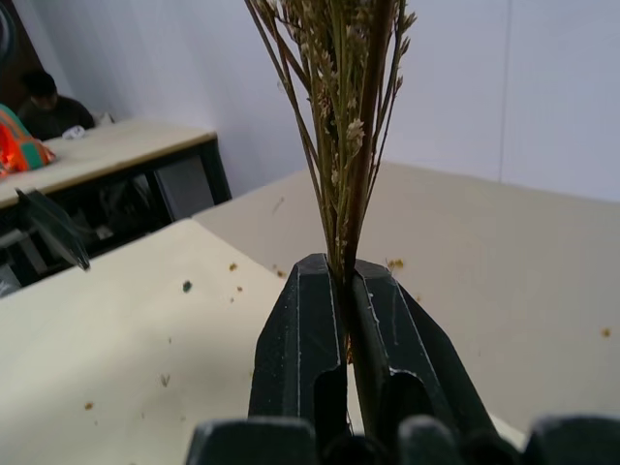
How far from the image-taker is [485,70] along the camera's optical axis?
0.55 metres

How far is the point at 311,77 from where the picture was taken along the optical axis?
0.255 feet

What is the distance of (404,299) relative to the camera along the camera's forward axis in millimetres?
73

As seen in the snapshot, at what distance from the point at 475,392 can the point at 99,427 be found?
36.9cm

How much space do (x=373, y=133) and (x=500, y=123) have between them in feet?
1.91

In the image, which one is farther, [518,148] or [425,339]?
[518,148]

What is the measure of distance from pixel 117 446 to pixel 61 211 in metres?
0.21

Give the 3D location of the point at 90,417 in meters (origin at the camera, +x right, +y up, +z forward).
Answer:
(-0.194, -0.167, 0.342)

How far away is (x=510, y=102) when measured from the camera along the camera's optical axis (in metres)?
0.55

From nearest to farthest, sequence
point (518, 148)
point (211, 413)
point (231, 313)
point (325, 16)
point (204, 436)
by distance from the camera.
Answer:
point (204, 436), point (325, 16), point (211, 413), point (231, 313), point (518, 148)

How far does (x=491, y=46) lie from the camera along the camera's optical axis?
532 mm

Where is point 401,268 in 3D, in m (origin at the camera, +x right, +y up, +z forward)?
(0.117, -0.045, 0.464)

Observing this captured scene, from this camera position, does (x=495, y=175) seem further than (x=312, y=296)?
Yes

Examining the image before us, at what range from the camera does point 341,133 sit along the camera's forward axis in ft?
0.24

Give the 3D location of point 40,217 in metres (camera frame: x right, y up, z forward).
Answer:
(-0.148, 0.008, 0.211)

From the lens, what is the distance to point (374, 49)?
0.07 meters

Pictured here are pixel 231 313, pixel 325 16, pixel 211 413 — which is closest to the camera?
pixel 325 16

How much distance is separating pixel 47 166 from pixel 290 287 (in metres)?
1.45

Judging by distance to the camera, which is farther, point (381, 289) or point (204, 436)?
point (381, 289)

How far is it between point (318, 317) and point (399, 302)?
0.02 meters

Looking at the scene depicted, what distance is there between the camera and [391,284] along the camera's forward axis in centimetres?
7.7

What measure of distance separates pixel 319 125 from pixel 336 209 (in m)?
0.02

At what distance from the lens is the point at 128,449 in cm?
30.6
